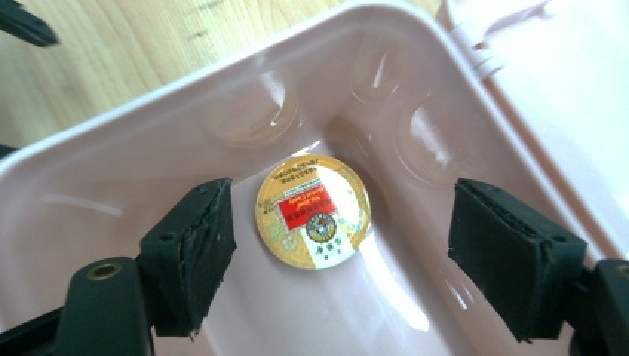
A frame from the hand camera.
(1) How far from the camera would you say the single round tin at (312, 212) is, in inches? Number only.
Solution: 7.6
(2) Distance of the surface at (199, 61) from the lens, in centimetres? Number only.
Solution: 23.7
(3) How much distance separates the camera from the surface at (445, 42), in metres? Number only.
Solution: 0.107
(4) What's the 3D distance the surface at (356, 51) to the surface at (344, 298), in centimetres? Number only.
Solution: 15.1
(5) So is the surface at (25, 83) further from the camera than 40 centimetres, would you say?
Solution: No
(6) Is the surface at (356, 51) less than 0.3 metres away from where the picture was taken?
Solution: Yes
